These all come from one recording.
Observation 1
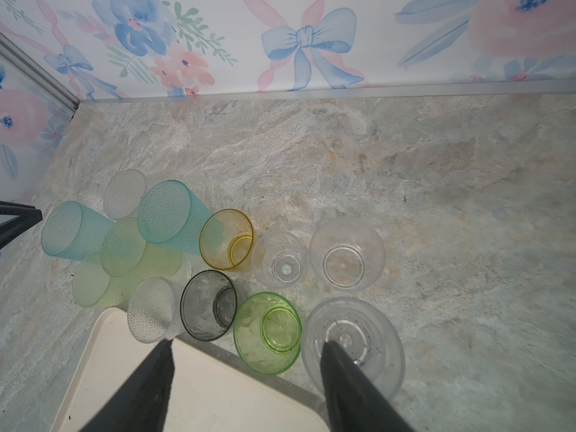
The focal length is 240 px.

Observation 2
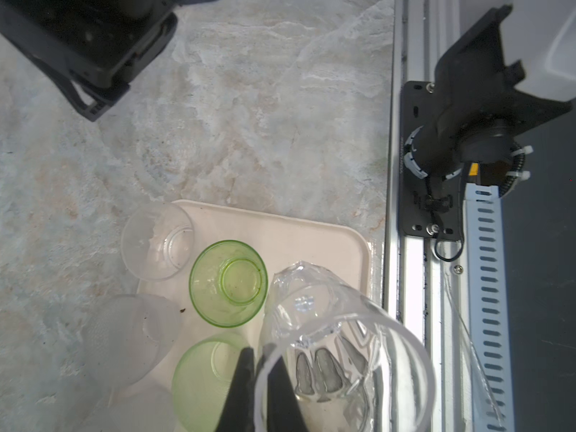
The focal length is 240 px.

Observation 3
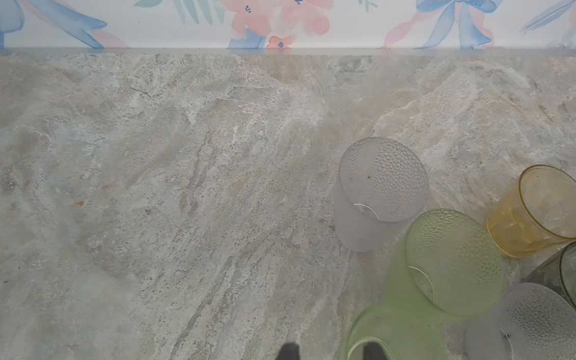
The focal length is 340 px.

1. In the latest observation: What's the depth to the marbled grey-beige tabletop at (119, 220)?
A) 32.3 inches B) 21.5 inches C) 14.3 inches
C
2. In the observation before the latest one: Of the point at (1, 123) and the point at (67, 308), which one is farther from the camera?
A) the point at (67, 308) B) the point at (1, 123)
B
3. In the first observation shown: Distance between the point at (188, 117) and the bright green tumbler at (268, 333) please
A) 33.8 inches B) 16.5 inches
B
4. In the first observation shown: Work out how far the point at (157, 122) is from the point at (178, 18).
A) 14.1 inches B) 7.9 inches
B
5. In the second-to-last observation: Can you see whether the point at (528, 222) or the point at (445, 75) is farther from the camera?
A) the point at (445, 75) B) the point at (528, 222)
B
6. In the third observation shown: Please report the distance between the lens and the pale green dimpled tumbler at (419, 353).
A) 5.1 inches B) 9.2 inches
B
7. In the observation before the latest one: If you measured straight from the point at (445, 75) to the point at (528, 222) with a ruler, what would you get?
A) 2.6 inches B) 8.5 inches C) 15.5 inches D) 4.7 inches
B
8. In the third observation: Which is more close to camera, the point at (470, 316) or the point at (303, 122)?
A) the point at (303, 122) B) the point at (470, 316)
B
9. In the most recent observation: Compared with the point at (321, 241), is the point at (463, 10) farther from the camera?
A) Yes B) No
A
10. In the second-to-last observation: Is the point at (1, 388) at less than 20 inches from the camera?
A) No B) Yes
B
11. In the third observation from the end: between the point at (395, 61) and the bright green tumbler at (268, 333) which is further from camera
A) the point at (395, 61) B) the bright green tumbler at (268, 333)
A
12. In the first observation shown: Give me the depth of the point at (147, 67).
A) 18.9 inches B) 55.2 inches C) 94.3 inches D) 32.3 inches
A
